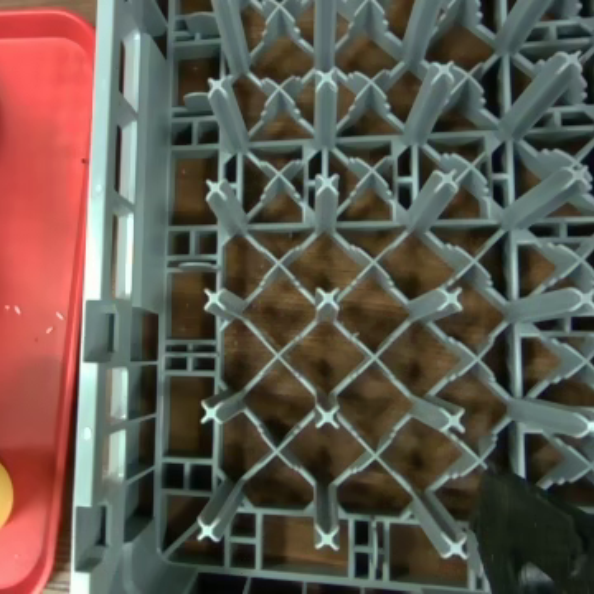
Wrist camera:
| the large grey plastic dishwasher rack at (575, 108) distance along gripper axis (cm) | 25 |
| end effector to the red tray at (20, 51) axial (cm) | 35 |
| end effector lateral offset to the red tray (cm; count right as positive) | -15 |
| gripper lateral delta to the large grey plastic dishwasher rack (cm; use signs: + is right) | +20 |
| the large grey plastic dishwasher rack vertical misalignment, end effector frame (cm; use signs: + is up) | +4 |
